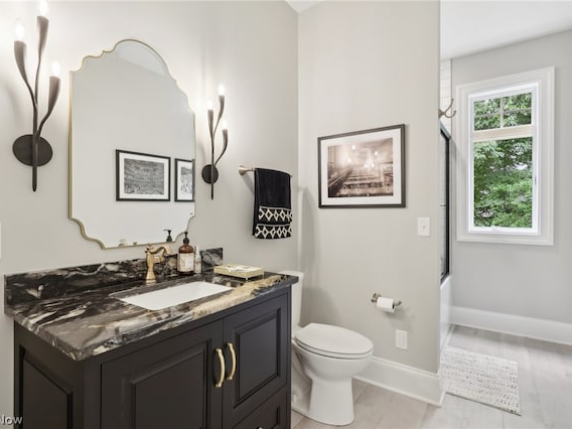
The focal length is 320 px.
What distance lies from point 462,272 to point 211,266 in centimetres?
282

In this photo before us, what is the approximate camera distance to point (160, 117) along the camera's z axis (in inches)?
62.4

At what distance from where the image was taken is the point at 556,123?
297 centimetres

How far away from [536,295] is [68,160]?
3.85m

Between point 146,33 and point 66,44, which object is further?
point 146,33

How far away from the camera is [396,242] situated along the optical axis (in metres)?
2.20

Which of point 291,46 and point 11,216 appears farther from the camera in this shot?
point 291,46

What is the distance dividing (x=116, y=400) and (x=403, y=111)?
2158 mm

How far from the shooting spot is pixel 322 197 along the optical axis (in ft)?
8.30

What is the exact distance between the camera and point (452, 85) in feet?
11.4

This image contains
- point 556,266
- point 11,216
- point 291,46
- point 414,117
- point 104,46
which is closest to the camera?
point 11,216

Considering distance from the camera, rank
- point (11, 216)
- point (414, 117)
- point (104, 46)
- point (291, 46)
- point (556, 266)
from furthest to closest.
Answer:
point (556, 266)
point (291, 46)
point (414, 117)
point (104, 46)
point (11, 216)

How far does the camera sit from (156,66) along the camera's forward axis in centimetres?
157

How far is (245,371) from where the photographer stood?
1298 mm

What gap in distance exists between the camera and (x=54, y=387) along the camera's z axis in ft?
3.02

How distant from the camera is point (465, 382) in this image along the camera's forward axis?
7.43ft

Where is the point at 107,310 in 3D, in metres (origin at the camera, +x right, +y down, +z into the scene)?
(-0.59, 0.32, 1.06)

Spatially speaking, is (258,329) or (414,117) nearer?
(258,329)

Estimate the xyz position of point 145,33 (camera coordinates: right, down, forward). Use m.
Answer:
(-0.67, -0.86, 1.52)

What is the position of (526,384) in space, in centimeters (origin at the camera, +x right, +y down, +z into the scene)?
(167, 118, 225)

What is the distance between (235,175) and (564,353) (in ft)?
10.2

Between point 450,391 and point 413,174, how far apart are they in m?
1.47

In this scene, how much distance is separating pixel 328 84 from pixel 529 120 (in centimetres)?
219
